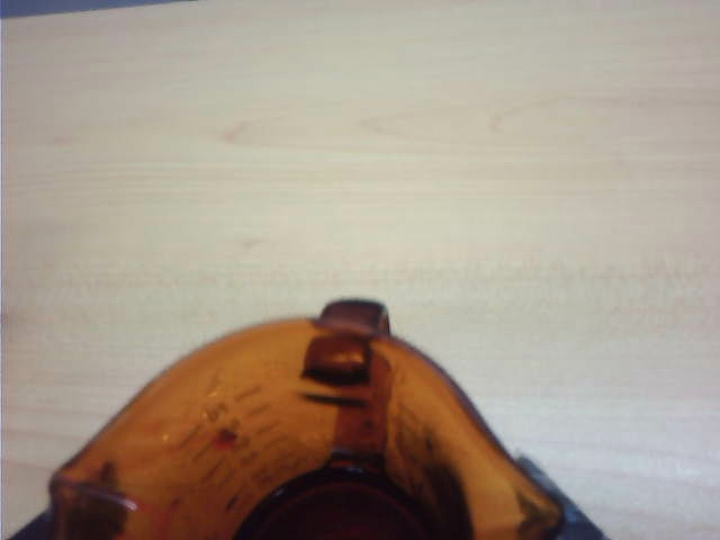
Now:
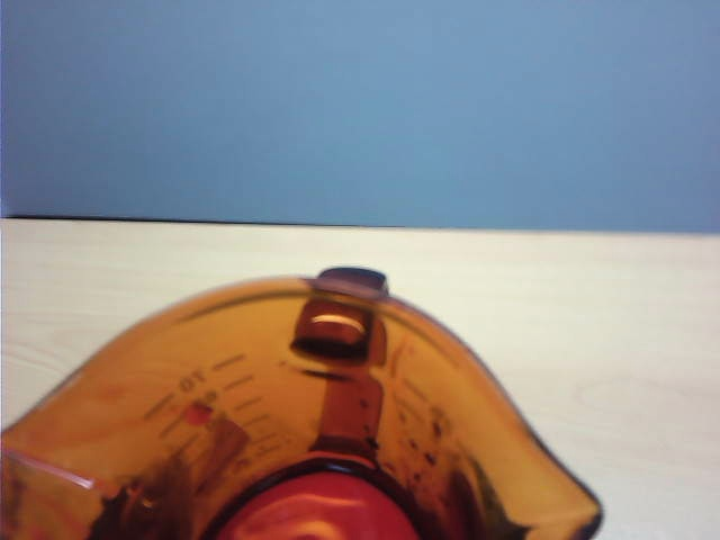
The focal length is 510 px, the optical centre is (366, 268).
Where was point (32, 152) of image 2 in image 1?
out of view
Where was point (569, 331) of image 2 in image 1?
[494, 70]
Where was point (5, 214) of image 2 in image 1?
out of view
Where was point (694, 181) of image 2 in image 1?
out of view
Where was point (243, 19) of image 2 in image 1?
out of view
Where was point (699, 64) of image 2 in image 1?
out of view
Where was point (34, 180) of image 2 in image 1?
out of view
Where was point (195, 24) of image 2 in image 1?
out of view
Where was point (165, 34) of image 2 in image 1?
out of view
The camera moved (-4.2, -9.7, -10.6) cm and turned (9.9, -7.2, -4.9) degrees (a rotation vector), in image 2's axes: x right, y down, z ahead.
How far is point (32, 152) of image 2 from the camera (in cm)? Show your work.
Same point in image 1: out of view, so can't triangulate
Depth by eye ~ 58.3 cm
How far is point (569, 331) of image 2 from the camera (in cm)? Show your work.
Same point in image 1: (494, 70)
Lens distortion: small
With the camera's turn undone = (494, 70) rotated by (-9.9, 7.2, 4.9) degrees = (569, 174)
Shift in y = 174 - 331 = -157 px
Pixels from centre = 174 - 268 = -94 px
Depth = (focal length * move down - pixels from centre * move ahead) / shift = (510 * (-9.7) - (-94) * (-10.6)) / (-157) = (-4947 - 996.4) / (-157) = -5943.4 / (-157) = 37.9 cm
